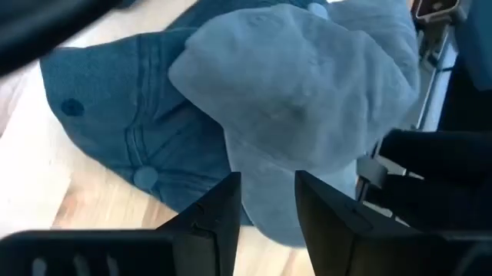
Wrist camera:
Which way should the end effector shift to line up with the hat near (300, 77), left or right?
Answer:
right
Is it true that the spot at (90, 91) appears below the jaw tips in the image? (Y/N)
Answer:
N
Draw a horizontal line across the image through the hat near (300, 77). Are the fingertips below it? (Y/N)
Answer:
Y
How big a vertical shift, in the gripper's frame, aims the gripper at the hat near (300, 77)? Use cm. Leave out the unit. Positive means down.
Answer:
-4.1
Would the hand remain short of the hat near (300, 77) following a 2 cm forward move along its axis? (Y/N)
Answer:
Y
